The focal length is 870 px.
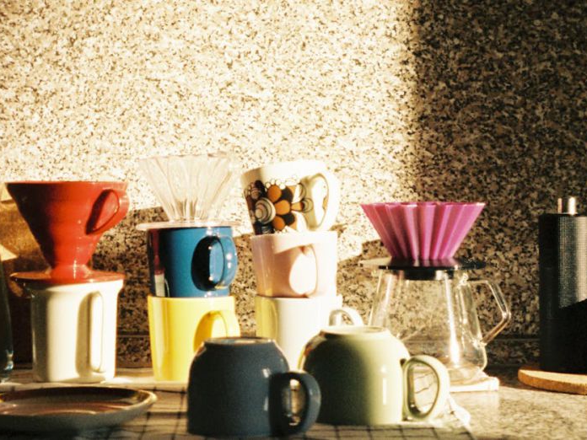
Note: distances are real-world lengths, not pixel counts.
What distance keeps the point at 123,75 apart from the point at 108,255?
0.26 m

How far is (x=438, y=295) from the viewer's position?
1.08 metres

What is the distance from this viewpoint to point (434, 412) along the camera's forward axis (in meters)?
0.85

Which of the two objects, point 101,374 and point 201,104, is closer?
point 101,374

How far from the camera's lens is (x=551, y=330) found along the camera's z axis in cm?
114

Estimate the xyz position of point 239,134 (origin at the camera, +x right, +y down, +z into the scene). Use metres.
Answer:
(-0.08, -0.12, 1.23)

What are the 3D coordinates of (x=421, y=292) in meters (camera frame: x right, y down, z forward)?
(0.16, 0.09, 1.08)

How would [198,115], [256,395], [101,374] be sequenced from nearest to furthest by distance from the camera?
[256,395]
[101,374]
[198,115]

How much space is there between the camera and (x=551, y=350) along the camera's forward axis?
1138 mm

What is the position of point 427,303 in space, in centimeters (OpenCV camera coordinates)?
(17, 10, 108)

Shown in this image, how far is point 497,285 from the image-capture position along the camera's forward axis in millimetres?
1140

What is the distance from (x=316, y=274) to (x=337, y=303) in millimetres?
48

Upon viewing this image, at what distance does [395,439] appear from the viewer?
805 mm

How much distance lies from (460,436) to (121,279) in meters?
0.46

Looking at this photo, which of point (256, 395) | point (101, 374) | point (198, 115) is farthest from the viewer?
point (198, 115)

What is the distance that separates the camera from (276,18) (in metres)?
1.23

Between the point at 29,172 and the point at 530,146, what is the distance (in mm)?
713

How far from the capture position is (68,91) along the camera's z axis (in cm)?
123

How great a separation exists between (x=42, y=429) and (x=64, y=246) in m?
0.31

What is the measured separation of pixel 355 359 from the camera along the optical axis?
2.75ft

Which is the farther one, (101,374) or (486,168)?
(486,168)

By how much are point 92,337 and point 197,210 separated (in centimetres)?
21

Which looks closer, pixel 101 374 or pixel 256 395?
pixel 256 395
